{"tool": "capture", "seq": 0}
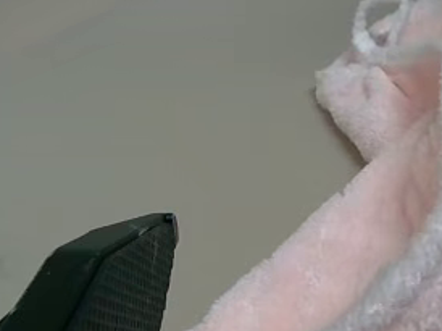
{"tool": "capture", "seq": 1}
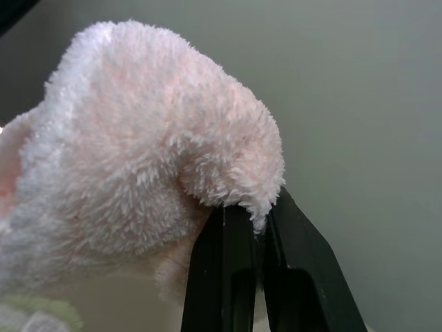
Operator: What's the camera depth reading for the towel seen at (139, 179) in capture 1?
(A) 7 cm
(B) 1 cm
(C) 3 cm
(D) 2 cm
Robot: A
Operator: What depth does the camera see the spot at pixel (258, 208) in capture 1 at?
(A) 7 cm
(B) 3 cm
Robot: A
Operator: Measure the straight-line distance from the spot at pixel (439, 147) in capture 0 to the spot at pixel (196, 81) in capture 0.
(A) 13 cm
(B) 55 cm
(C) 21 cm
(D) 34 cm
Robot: C
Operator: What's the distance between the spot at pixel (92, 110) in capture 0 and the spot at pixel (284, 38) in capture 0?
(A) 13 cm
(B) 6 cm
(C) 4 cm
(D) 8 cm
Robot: A
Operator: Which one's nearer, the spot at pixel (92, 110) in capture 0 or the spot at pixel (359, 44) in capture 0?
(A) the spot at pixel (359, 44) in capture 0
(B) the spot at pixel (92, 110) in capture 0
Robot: A
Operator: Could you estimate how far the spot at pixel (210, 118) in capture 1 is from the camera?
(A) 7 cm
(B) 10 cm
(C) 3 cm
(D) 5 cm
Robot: A
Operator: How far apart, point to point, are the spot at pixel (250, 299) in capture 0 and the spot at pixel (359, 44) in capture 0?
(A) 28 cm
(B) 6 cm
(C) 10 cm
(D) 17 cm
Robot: D
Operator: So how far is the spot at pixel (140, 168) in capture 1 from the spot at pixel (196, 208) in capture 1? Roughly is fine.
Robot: 2 cm.
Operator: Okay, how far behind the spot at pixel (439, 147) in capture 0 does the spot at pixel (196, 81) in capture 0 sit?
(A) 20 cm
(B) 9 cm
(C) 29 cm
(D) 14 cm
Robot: A
